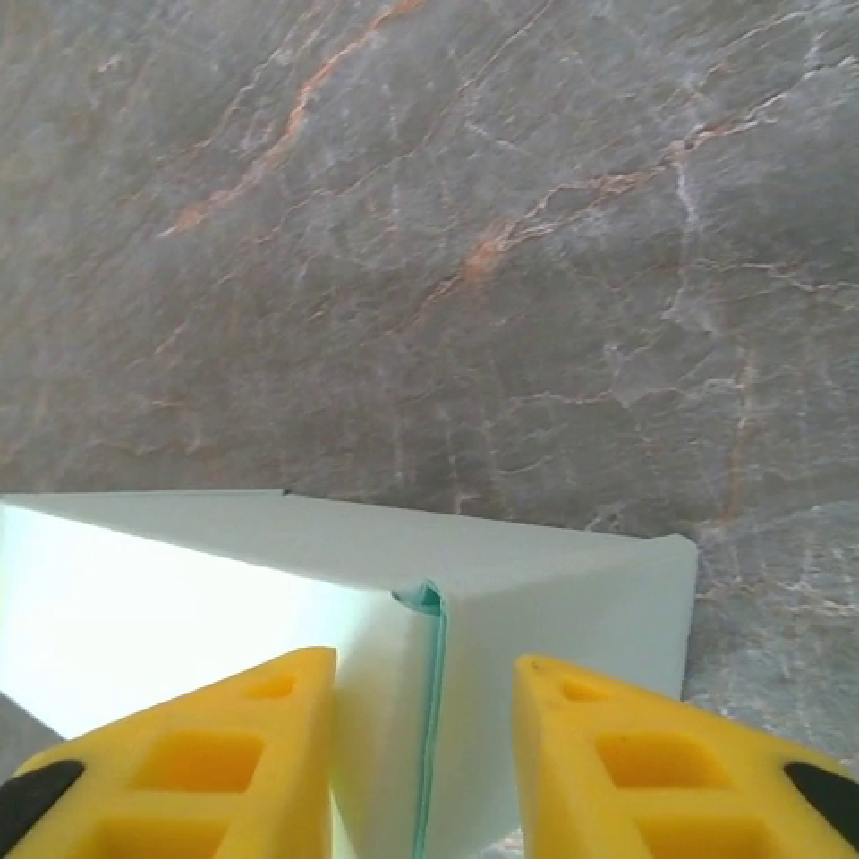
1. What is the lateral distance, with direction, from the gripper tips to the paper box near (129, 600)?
left 6.0 centimeters
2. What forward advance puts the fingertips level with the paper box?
approx. 4.0 centimeters
